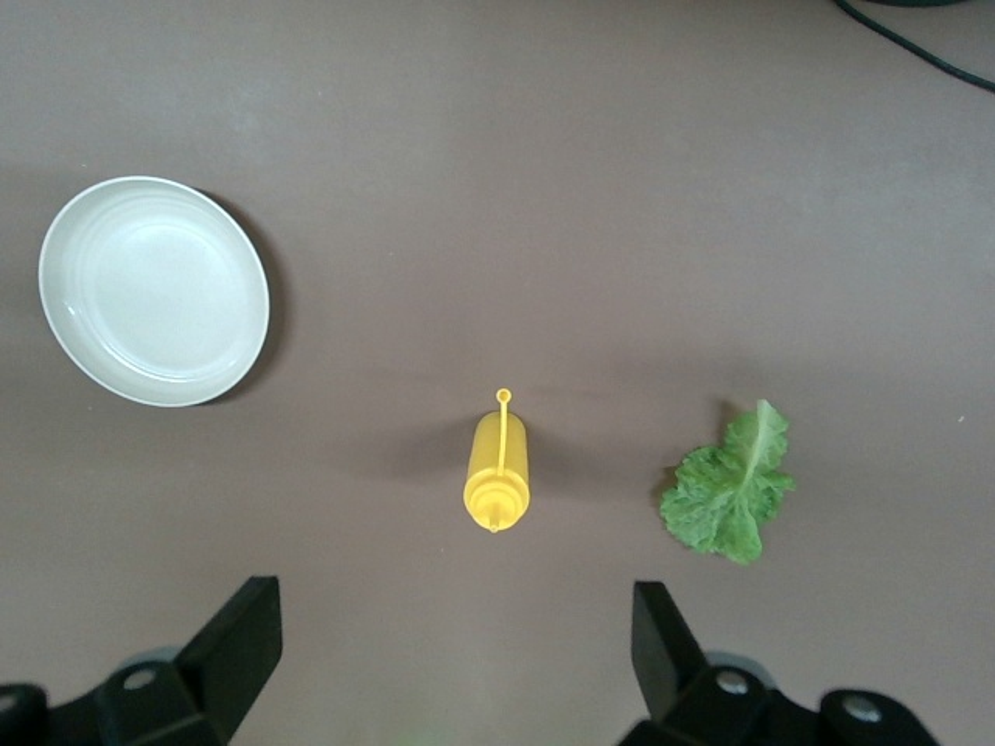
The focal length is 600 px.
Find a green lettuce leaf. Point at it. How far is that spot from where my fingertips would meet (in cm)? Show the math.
Where the fingertips would meet: pixel (461, 594), depth: about 16.4 cm
Green lettuce leaf: pixel (731, 488), depth: about 55.8 cm
Ahead = object depth - fingertip depth = 55.8 - 16.4 = 39.4 cm
Right of the fingertips: about 22.5 cm
Down from the fingertips: about 4.6 cm
Straight-line distance = sqrt(ahead^2 + right^2 + down^2) = sqrt(39.4^2 + 22.5^2 + 4.6^2) = 45.6 cm
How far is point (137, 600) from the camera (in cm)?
62.1
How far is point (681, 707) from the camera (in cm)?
9.9
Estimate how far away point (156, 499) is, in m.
0.593
